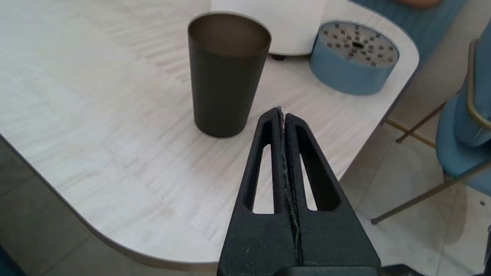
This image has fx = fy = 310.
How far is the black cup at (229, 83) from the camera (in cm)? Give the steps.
Real size: about 13.6 cm
Opposite edges: (229, 13), (229, 136)
Size in pixels = 136 - 13 = 123 px
Depth = focal length * real size / size in pixels = 310 * 13.6 / 123 = 34.3 cm
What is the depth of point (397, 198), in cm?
133.3
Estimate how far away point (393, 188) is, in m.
1.367
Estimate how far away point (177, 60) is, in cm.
46.4
